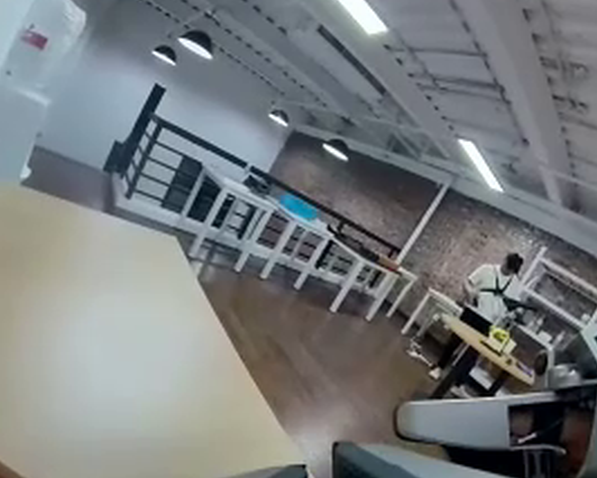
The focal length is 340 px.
depth to the spot at (x=366, y=1) (metres) = 2.14
Distance (the spot at (x=198, y=427), the spot at (x=205, y=178)) (metres) = 3.52
lens-to-spot at (x=250, y=146) distance (metres) = 4.99
range delta the spot at (x=236, y=398) minus the spot at (x=198, y=427) (metres) = 0.09
the spot at (x=158, y=43) z-depth (metres) = 4.58
distance from camera to the spot at (x=205, y=178) (metres) = 3.65
range the spot at (x=366, y=1) to the spot at (x=250, y=146) (metres) = 3.10
